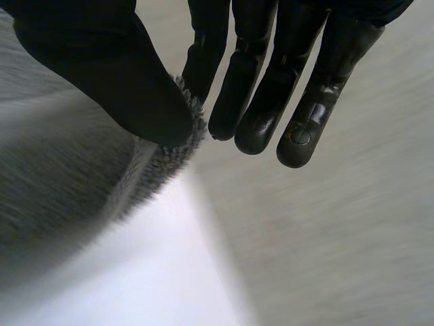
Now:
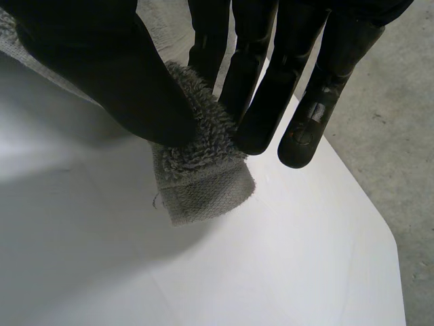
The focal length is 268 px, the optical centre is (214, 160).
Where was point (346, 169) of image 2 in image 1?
[229, 281]
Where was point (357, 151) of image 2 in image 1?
[241, 266]
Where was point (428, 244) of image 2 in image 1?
out of view
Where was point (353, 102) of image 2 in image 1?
[244, 221]
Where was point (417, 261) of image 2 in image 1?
out of view
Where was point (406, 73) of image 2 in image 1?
[286, 209]
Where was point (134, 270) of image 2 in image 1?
out of view
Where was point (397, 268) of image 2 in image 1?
out of view
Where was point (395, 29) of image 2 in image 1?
[282, 172]
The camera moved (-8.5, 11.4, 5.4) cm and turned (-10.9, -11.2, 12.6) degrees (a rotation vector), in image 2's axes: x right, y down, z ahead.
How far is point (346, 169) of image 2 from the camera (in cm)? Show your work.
In image 1: (229, 281)
Lens distortion: small
With the camera's turn undone = (229, 281) rotated by (10.9, 11.2, -12.6) degrees = (300, 216)
Parallax in y = 216 - 169 = 47 px
Pixels from centre = 216 - 160 = 56 px
Depth = (focal length × move down - pixels from centre × move ahead) / parallax = (268 × 11.4 - 56 × 5.4) / 47 = (3055.2 - 302.4) / 47 = 2752.8 / 47 = 58.6 cm
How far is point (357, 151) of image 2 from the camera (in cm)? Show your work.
In image 1: (241, 266)
Lens distortion: small
With the camera's turn undone = (241, 266) rotated by (10.9, 11.2, -12.6) degrees = (310, 200)
Parallax in y = 200 - 151 = 49 px
Pixels from centre = 200 - 160 = 40 px
Depth = (focal length × move down - pixels from centre × move ahead) / parallax = (268 × 11.4 - 40 × 5.4) / 49 = (3055.2 - 216) / 49 = 2839.2 / 49 = 57.9 cm
